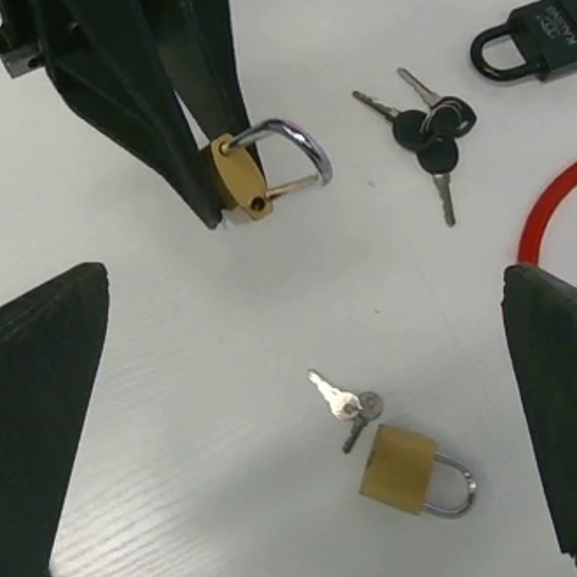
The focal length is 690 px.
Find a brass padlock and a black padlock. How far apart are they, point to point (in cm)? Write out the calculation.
Brass padlock: pixel (401, 460), depth ≈ 34.7 cm
Black padlock: pixel (556, 32), depth ≈ 45.1 cm
Difference in the image plane ≈ 27.0 cm
Depth difference = 45.1 - 34.7 = 10.4 cm
Straight-line distance = √(difference in the image plane² + depth difference²) = √(27.0² + 10.4²) = 28.9 cm
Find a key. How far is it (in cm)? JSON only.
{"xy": [439, 154], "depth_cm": 42.8}
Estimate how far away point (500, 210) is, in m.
0.423
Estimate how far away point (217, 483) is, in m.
0.347
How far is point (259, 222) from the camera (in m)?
0.406
